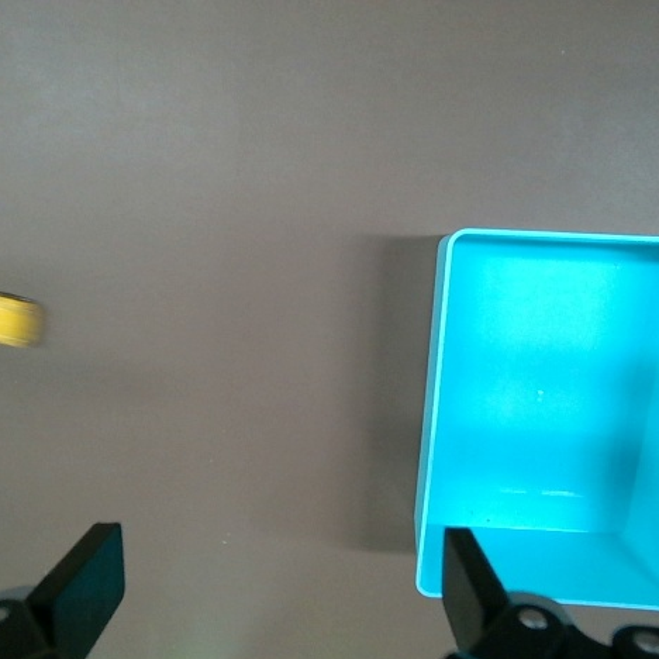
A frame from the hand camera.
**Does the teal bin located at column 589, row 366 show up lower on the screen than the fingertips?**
No

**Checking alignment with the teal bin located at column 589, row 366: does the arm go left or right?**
Right

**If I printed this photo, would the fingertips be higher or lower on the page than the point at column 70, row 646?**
Higher

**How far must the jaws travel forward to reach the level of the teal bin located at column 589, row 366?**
Around 0.356 meters

